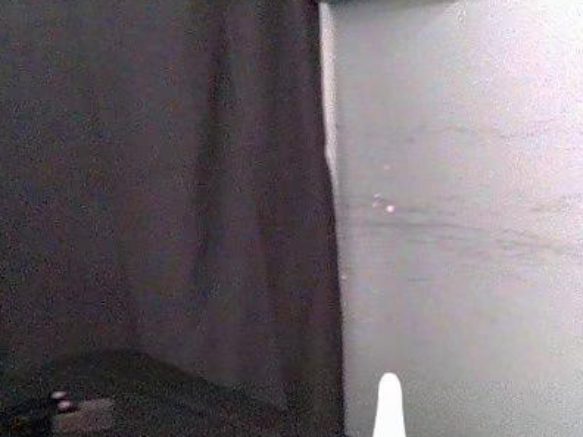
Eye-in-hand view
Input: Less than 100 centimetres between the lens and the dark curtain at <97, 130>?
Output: Yes
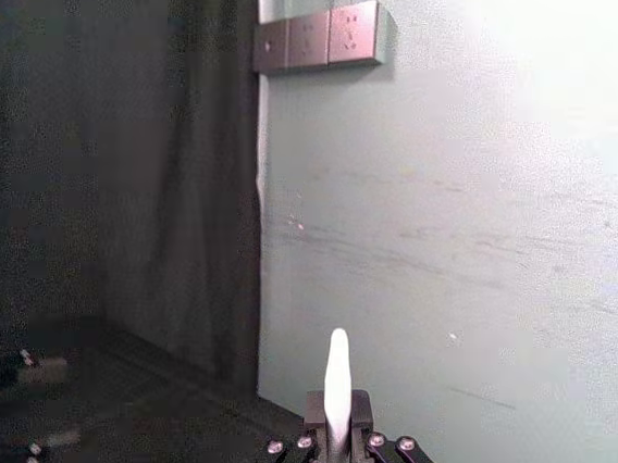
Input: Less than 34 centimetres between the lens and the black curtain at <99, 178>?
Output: No
